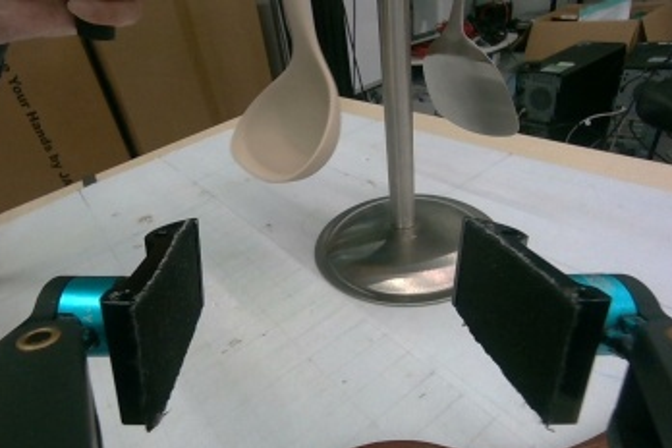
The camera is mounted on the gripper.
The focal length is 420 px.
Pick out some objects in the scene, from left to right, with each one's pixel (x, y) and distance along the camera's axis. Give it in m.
1. cardboard box: [186, 68]; 1.874 m
2. metal utensil stand: [400, 248]; 0.328 m
3. beige ladle: [462, 82]; 0.296 m
4. black computer tower: [559, 97]; 1.416 m

